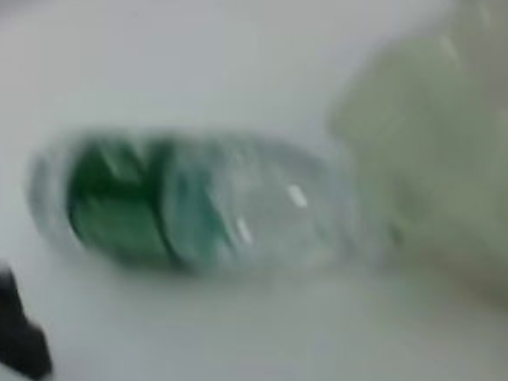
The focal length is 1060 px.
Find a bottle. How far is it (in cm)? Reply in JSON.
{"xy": [212, 201], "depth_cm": 44.5}
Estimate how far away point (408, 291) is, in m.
0.438
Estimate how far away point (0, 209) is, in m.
0.587
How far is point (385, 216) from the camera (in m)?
0.407
